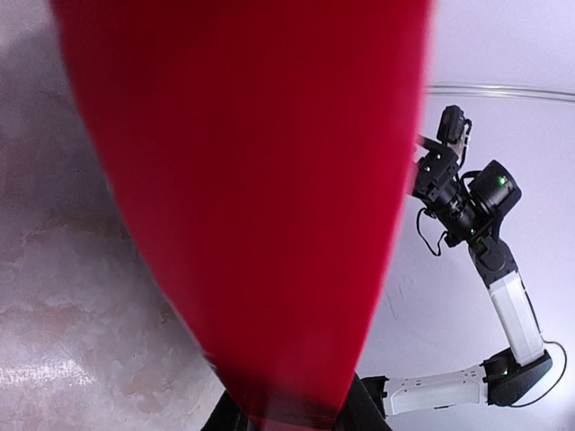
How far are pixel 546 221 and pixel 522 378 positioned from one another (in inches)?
18.17

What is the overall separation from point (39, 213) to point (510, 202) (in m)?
0.508

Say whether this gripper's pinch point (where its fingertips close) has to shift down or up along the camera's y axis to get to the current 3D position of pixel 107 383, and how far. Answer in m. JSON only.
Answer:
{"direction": "down", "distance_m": 0.052}

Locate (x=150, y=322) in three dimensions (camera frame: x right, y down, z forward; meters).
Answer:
(-0.094, 0.073, 0.194)

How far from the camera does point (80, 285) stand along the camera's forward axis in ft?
0.473

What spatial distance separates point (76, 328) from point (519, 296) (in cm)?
52.6

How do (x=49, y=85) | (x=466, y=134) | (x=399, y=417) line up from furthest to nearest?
(x=399, y=417) > (x=466, y=134) > (x=49, y=85)

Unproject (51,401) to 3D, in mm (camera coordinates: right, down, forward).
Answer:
(-126, 99, 115)

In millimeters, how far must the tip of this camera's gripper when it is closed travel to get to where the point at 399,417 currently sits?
811

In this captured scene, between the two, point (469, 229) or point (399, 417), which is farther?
point (399, 417)

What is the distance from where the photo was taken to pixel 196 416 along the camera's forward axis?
23.3cm

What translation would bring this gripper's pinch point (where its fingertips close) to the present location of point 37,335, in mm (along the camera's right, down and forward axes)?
(-126, 8, 21)

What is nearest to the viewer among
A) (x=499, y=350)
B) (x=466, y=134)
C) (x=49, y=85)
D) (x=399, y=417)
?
(x=49, y=85)

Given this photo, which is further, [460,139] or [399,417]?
[399,417]

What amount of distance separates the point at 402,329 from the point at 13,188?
80.7 cm

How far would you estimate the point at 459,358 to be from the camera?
0.666 metres

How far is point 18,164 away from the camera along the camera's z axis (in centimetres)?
10.9

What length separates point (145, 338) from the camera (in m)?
0.188

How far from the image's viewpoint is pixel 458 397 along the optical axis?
0.452 meters

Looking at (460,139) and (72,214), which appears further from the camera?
(460,139)

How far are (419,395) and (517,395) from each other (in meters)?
0.185

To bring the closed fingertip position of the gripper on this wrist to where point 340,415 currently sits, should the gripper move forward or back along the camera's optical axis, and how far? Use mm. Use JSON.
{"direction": "back", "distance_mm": 29}

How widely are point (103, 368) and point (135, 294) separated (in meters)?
0.052

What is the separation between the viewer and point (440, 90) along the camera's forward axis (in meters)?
0.778

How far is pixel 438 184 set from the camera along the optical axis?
36.0 cm

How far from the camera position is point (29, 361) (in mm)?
108

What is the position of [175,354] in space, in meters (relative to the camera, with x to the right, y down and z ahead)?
(-0.086, 0.105, 0.216)
